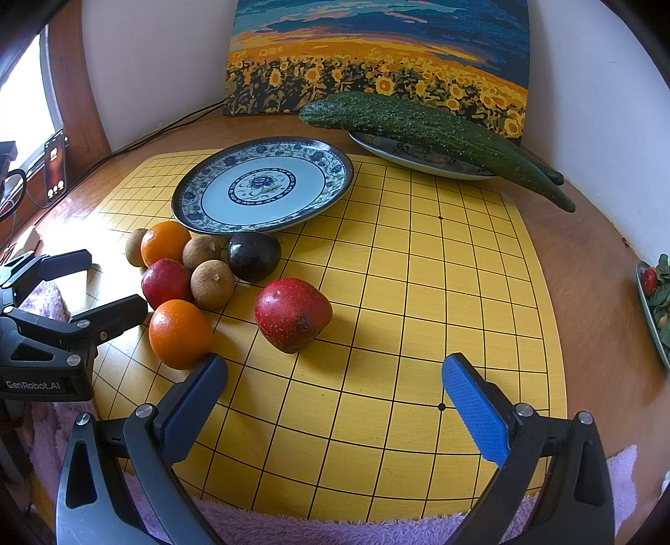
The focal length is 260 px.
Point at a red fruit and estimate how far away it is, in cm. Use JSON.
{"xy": [292, 311], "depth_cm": 10.0}
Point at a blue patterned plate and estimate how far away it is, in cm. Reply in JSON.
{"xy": [264, 184], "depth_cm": 19.6}
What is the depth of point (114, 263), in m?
0.151
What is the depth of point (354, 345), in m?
0.121
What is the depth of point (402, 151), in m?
0.237
